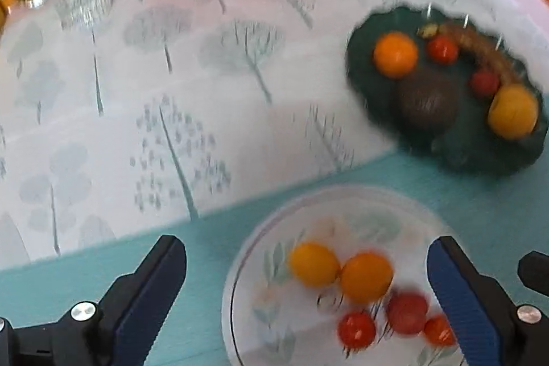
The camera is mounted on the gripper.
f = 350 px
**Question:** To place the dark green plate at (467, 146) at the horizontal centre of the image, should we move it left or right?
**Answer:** Left

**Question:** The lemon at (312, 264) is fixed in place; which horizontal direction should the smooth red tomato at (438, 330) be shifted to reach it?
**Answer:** Left

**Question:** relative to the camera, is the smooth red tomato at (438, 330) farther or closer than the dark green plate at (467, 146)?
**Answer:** Closer

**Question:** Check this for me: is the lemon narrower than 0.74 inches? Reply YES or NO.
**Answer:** NO

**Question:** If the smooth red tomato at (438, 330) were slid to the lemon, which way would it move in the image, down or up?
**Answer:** Up

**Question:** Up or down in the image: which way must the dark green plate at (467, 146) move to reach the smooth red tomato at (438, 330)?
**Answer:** Down

